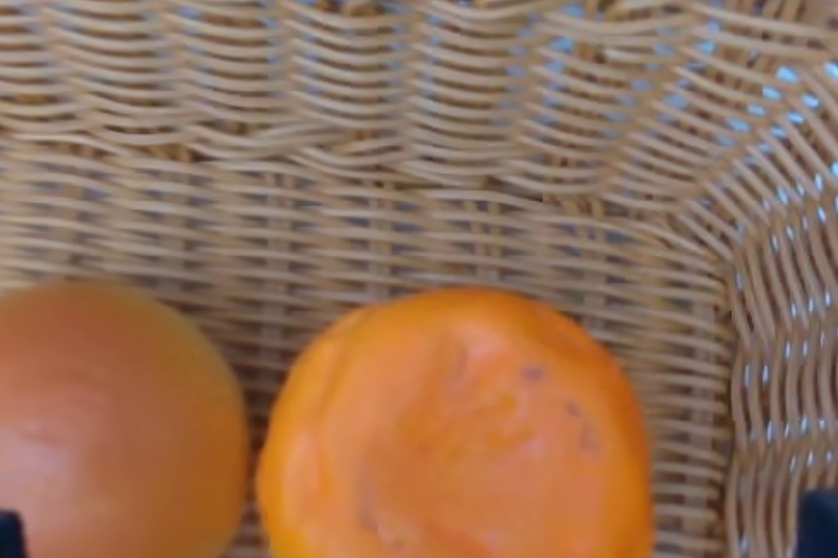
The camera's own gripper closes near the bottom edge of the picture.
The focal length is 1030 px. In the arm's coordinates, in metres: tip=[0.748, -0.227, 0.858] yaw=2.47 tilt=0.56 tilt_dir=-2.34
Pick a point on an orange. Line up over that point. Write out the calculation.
Orange: pixel (455, 473)
Going straight down, the gripper lands at: (377, 523)
Error right in the image: about 0.014 m
Error up in the image: about 0.008 m
Image right, in the arm's axes = (cos(yaw), sin(yaw)) = (cos(2.47), sin(2.47)) = (-0.783, 0.622)
Image up, in the arm's axes = (-sin(yaw), cos(yaw)) = (-0.622, -0.783)
Move = error right * image right + error up * image up = 0.014 * (-0.783, 0.622) + 0.008 * (-0.622, -0.783) = (-0.016, 0.002) m
Target = tip + move = (0.748, -0.227) + (-0.016, 0.002) = (0.732, -0.225) m
Length of the move = sqrt((-0.016)^2 + 0.002^2) = 0.016 m
Already lined up (within 0.02 m)? 0.016 < 0.02, so yes
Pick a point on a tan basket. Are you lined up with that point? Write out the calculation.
Tan basket: pixel (346, 78)
Going straight down, the gripper lands at: (377, 523)
Error right in the image: about -0.005 m
Error up in the image: about 0.095 m
Image right, in the arm's axes = (cos(yaw), sin(yaw)) = (cos(2.47), sin(2.47)) = (-0.783, 0.622)
Image up, in the arm's axes = (-sin(yaw), cos(yaw)) = (-0.622, -0.783)
Move = error right * image right + error up * image up = -0.005 * (-0.783, 0.622) + 0.095 * (-0.622, -0.783) = (-0.055, -0.077) m
Target = tip + move = (0.748, -0.227) + (-0.055, -0.077) = (0.693, -0.304) m
Length of the move = sqrt((-0.055)^2 + (-0.077)^2) = 0.095 m
Lined up (within 0.02 m)? 0.095 >= 0.02, so no
